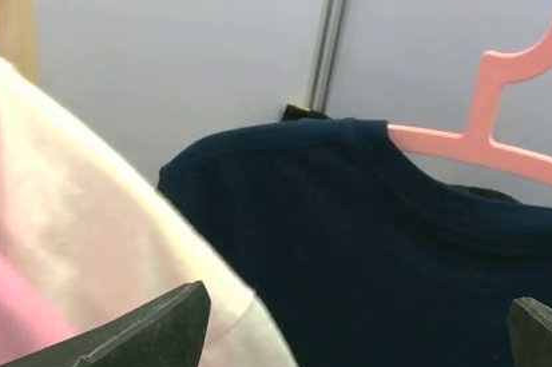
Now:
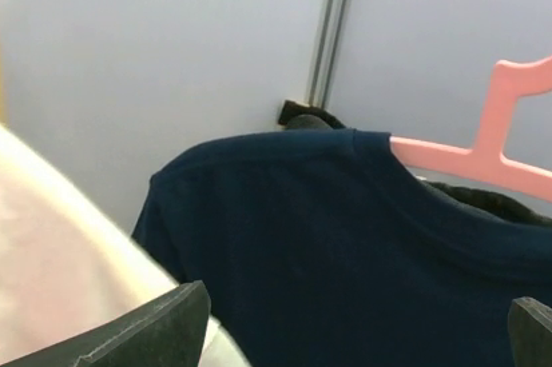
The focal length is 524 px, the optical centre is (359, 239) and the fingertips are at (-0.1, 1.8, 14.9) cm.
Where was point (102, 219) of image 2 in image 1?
[156, 196]
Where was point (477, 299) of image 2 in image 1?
[473, 274]
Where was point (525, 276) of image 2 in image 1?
[517, 251]
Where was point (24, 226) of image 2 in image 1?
[90, 201]
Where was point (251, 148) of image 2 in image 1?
[256, 138]
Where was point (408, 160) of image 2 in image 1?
[405, 146]
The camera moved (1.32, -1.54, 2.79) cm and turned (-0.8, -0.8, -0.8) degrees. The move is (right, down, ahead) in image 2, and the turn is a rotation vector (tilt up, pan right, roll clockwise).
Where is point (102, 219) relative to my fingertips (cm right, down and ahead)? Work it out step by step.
Match in image 1: (156, 196)
Lens distortion: small
With the camera's turn undone = (156, 196) rotated by (0.8, 0.8, 0.8) degrees = (165, 186)
Parallax in x = 165 − 102 = 63 px
Pixels from centre = 165 − 359 = -194 px
Depth = (focal length × move right − pixels from centre × move ahead) / parallax = (524 × 1.32 − (-194) × 2.79) / 63 = (691.68 − (-541.26)) / 63 = 1232.94 / 63 = 19.6 cm
Right of the camera = (x − centre x) × depth / focal length = (102 − 359) × 19.6 / 524 = -9.6 cm
Down from the camera = (y − centre y) × depth / focal length = (219 − 239) × 19.6 / 524 = -0.7 cm
From the fingertips = (right, down, depth) − fingertips = (-9.6, -0.7, 19.6) − (-0.1, 1.8, 14.9) = (-9.5, -2.5, 4.7) cm
Would the fingertips close on that exact spot? no
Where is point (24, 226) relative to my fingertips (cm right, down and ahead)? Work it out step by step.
Match in image 1: (90, 201)
Lens distortion: small
With the camera's turn undone = (90, 201) rotated by (0.8, 0.8, 0.8) degrees = (99, 190)
Parallax in x = 99 − 24 = 75 px
Pixels from centre = 99 − 359 = -260 px
Depth = (focal length × move right − pixels from centre × move ahead) / parallax = (524 × 1.32 − (-260) × 2.79) / 75 = (691.68 − (-725.4)) / 75 = 1417.08 / 75 = 18.9 cm
Right of the camera = (x − centre x) × depth / focal length = (24 − 359) × 18.9 / 524 = -12.1 cm
Down from the camera = (y − centre y) × depth / focal length = (226 − 239) × 18.9 / 524 = -0.5 cm
From the fingertips = (right, down, depth) − fingertips = (-12.1, -0.5, 18.9) − (-0.1, 1.8, 14.9) = (-12.0, -2.3, 4.0) cm
Would the fingertips close on that exact spot? no
